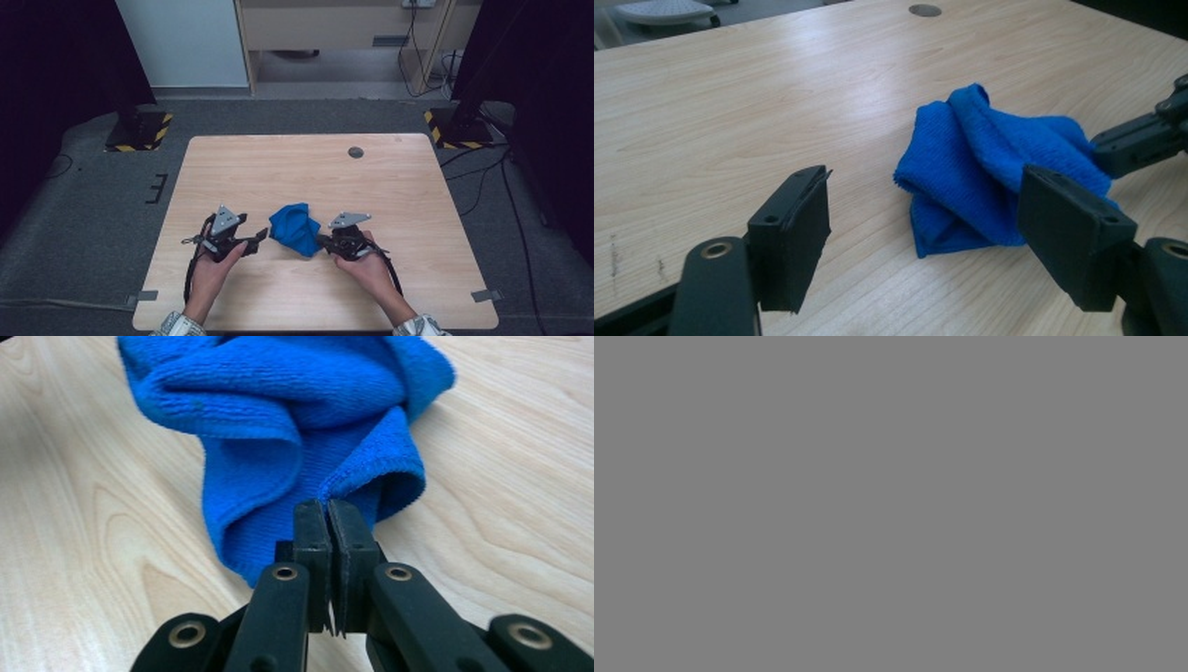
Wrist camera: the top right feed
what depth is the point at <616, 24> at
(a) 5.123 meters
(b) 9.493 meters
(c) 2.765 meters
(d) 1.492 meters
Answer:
d
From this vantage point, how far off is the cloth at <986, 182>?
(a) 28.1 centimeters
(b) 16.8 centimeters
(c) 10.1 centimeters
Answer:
b
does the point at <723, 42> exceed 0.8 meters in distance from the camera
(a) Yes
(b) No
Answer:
b
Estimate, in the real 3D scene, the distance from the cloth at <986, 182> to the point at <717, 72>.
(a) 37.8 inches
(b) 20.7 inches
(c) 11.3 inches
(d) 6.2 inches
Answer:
c
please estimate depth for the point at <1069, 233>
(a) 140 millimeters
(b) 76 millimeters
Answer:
b
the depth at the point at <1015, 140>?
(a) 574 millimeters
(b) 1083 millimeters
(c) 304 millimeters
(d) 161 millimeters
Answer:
d
